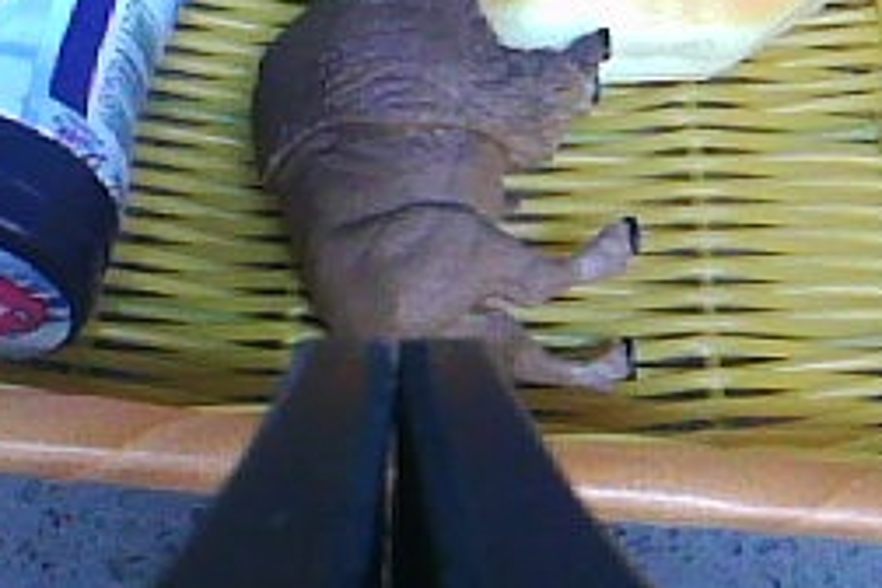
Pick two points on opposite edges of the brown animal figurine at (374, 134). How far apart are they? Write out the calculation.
True size ≈ 5.2 cm
Edge pixels: (257, 134), (561, 134)
Size in the image = 561 − 257 = 304 px
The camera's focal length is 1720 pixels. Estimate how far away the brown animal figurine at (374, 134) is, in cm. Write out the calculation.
Distance from the camera = focal length × true size / size in the image = 1720 × 5.2 / 304 = 29.4 cm
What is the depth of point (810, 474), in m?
0.209
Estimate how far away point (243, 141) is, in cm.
30.8
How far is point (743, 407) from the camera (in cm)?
28.2
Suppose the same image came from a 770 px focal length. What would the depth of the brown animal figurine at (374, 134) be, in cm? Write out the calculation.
Distance from the camera = focal length × true size / size in the image = 770 × 5.2 / 304 = 13.2 cm
